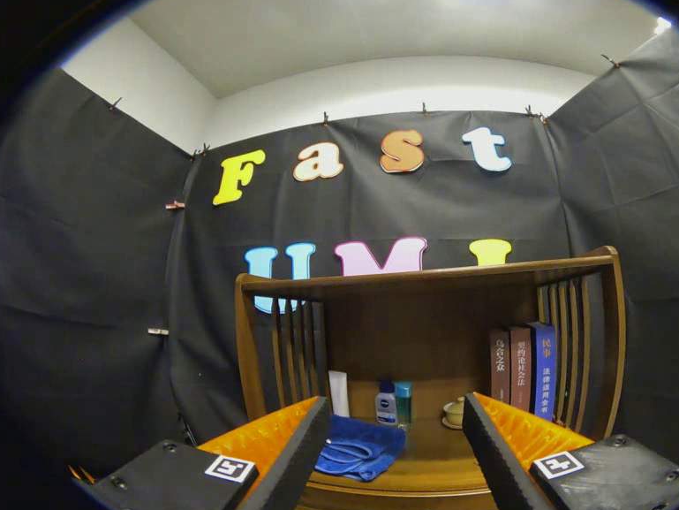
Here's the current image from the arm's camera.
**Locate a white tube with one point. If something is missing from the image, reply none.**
<339, 392>

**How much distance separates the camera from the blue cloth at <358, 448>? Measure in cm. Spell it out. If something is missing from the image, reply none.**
Thirty-eight centimetres

